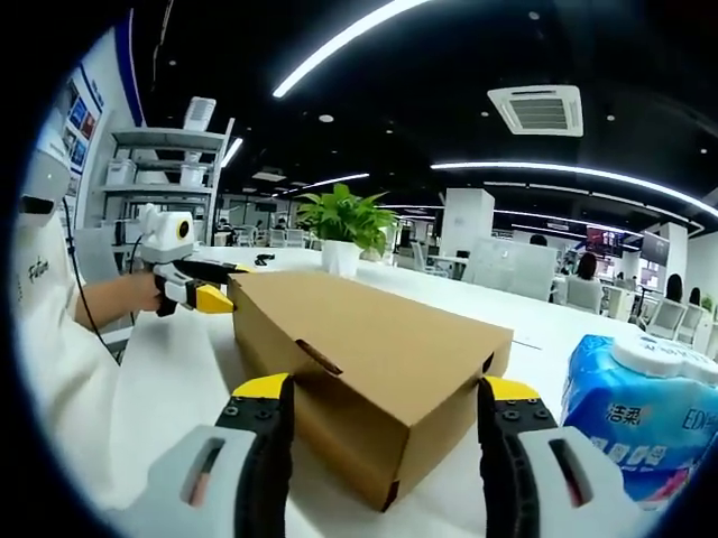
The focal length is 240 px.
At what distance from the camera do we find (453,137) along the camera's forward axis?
298.7 centimetres

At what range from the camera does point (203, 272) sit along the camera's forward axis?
26.5 centimetres

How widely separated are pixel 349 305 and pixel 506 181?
547.3 cm

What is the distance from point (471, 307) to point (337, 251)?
49.0cm

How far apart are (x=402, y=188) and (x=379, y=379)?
228.44 inches

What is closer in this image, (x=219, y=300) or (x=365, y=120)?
(x=219, y=300)

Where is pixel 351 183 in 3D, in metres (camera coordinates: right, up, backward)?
(-0.628, 2.164, -5.350)

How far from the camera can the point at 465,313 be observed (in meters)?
0.566

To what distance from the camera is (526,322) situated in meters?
0.519

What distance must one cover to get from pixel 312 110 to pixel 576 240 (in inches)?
250.11

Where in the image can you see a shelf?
(168,168)

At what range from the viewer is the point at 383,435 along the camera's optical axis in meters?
0.077

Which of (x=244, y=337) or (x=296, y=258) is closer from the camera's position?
(x=244, y=337)

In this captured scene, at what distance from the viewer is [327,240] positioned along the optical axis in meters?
0.824

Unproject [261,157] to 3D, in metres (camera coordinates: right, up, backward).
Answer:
(-2.591, 2.595, -4.351)

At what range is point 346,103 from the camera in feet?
8.211

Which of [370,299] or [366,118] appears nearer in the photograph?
[370,299]

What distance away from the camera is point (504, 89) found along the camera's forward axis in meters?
1.434
